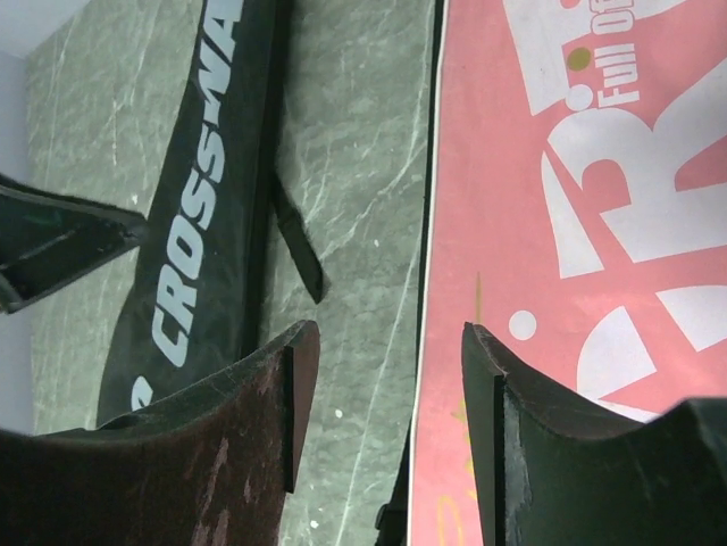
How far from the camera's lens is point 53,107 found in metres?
0.72

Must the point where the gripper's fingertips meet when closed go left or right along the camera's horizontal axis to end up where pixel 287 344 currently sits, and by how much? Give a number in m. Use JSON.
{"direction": "left", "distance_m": 0.026}

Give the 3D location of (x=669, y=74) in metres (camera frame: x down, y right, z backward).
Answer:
(-0.091, 0.141, -0.212)

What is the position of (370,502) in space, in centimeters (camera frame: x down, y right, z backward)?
(16.4, 0.6, -35.3)

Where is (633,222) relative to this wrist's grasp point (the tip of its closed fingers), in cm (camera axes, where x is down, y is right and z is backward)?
(-4.1, 11.5, -6.6)

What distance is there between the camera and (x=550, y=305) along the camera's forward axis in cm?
24.3

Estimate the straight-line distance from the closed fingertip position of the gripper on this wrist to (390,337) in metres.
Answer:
0.19

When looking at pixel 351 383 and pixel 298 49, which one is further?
pixel 298 49

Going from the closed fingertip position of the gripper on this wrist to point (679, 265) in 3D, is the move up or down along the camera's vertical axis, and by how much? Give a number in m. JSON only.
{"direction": "up", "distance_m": 0.021}

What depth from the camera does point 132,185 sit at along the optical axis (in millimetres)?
579

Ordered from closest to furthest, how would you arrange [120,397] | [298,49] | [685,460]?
[685,460], [298,49], [120,397]

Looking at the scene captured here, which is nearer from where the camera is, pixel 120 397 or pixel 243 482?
pixel 243 482

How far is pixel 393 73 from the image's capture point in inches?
13.42

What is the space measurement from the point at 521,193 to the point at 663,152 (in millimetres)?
70

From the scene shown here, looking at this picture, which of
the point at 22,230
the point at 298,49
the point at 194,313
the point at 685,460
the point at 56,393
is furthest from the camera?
the point at 56,393

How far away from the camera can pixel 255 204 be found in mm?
404

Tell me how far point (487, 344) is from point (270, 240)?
328 mm

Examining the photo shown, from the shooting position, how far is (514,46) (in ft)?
0.84

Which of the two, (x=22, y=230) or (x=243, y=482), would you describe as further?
(x=22, y=230)

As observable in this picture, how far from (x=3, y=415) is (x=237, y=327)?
560mm

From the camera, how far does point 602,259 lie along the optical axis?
224mm

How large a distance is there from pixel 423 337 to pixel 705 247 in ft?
0.52

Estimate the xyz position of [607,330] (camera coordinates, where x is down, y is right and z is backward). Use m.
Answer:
(0.027, 0.115, -0.223)

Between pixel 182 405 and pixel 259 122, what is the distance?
0.34 meters

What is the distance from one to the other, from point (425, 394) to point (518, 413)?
0.736ft

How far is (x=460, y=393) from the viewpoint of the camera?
0.28m

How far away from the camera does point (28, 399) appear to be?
77.9 cm
